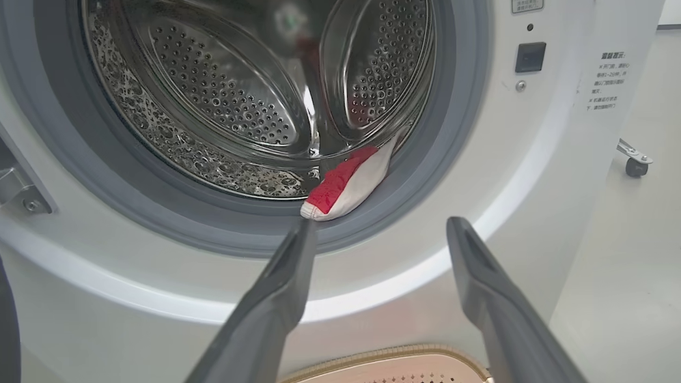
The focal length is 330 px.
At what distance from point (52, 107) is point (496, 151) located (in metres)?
0.343

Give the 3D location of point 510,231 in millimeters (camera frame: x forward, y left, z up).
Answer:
(325, -174, -42)

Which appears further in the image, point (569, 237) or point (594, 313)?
point (594, 313)

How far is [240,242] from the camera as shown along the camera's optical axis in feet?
1.102

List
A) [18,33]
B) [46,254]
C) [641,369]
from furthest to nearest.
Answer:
[641,369]
[46,254]
[18,33]

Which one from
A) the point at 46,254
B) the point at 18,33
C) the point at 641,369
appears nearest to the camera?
the point at 18,33

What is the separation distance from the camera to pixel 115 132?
0.304 meters

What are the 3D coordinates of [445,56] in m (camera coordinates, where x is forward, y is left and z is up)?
(0.243, -0.078, 0.101)

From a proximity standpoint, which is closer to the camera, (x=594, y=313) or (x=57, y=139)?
(x=57, y=139)

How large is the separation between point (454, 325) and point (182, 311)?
321 mm

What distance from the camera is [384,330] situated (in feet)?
1.324

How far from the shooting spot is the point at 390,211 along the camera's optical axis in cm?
32.4

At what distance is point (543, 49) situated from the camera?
0.766 feet

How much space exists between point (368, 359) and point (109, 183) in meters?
0.325

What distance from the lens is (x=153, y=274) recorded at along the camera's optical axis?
334 mm

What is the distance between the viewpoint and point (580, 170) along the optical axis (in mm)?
284

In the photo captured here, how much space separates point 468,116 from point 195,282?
300mm

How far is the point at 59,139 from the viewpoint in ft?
0.868

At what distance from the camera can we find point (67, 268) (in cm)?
31.8

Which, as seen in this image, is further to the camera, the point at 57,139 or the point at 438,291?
the point at 438,291

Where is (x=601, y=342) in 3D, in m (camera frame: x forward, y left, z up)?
(0.605, -0.521, -0.304)

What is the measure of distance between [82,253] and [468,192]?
0.352 metres

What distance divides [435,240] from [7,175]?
35.3 cm
